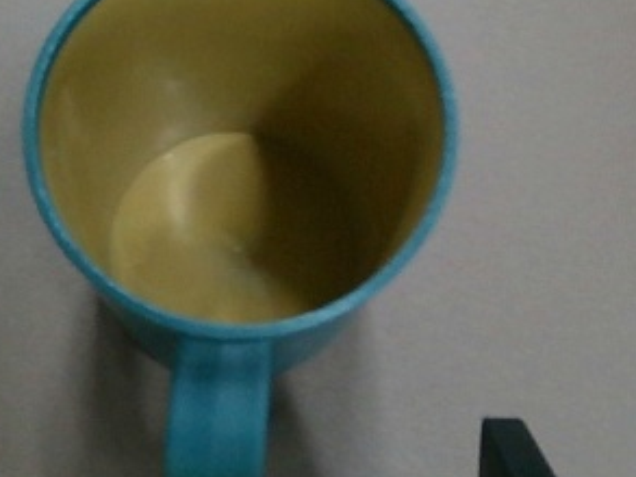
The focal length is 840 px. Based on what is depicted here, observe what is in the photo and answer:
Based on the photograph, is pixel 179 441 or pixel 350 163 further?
pixel 350 163

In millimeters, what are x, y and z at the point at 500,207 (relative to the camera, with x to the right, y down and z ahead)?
(56, -10, 260)

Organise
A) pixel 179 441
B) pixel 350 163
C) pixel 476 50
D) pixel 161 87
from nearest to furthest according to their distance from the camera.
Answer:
pixel 179 441, pixel 161 87, pixel 350 163, pixel 476 50

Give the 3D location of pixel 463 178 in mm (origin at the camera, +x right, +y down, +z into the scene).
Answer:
(45, -19, 261)

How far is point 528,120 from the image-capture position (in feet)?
0.884

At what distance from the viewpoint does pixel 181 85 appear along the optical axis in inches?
8.69

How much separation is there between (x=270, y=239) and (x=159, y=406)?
2.20 inches

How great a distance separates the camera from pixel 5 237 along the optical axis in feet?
0.788

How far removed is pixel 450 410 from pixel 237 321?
0.064 meters

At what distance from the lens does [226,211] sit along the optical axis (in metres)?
0.250

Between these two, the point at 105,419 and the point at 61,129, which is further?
the point at 105,419

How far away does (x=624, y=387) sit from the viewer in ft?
0.814

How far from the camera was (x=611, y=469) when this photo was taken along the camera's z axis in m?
0.241

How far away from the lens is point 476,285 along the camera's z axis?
0.827 feet

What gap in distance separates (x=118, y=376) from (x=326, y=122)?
0.090 meters

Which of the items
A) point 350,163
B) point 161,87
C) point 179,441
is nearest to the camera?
point 179,441

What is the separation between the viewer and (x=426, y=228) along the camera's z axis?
0.508 ft

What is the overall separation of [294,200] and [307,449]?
71 mm

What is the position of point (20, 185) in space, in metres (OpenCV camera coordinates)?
(-0.088, -0.016, 0.245)

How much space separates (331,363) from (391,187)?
57mm

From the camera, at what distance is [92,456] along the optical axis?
0.745 ft

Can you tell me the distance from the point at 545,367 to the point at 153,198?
12.3 cm
